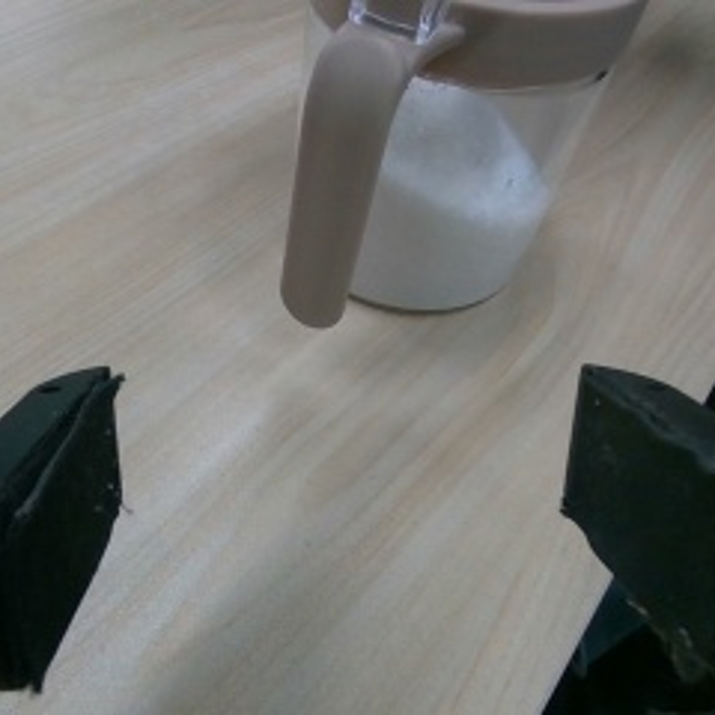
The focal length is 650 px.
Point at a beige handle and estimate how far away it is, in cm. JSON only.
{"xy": [367, 67], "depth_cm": 12.0}
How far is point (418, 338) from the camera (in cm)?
19.2
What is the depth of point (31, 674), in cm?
6.8
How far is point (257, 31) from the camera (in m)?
0.302
